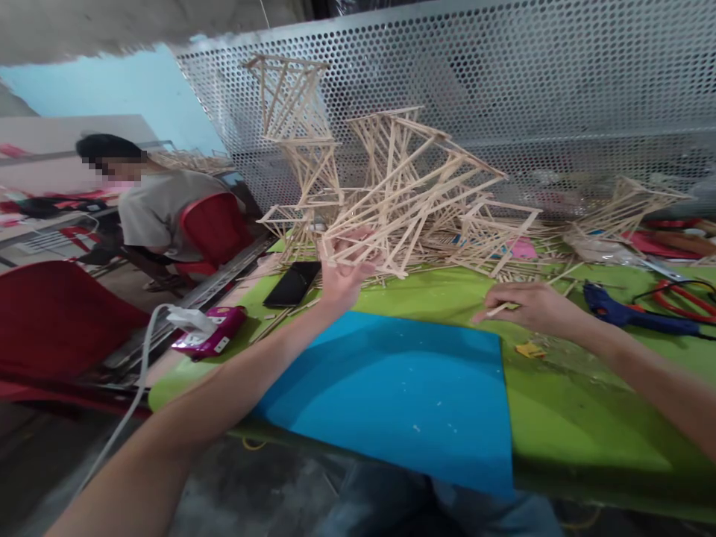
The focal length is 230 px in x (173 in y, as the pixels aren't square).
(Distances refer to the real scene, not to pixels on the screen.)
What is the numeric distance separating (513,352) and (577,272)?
28.4 centimetres

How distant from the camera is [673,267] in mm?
411

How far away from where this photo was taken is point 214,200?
4.217 feet

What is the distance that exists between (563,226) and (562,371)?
51.4 cm

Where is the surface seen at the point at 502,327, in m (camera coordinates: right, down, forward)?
(0.225, 0.122, 0.347)

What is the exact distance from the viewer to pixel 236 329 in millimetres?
405

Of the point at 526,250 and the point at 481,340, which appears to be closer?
the point at 481,340

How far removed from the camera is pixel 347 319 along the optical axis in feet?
1.307

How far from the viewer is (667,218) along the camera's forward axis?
0.553 metres

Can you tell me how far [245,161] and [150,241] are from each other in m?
0.848

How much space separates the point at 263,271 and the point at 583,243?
0.739 m

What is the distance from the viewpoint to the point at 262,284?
52.1 cm

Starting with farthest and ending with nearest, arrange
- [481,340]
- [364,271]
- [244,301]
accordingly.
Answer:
[244,301] → [481,340] → [364,271]

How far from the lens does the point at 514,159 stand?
59.8 centimetres

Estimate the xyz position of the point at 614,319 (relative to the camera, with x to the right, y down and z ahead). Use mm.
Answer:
(379, 100, 318)

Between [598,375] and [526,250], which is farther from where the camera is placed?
[526,250]

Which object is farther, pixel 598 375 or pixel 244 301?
pixel 244 301

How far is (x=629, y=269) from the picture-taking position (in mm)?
419

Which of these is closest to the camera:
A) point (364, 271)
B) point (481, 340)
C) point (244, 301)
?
point (364, 271)

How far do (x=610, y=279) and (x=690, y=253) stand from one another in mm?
219

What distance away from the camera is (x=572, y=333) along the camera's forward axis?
0.800 ft

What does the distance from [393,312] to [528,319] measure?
196 millimetres

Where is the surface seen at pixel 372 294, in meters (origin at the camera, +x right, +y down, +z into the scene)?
(0.029, 0.066, 0.445)
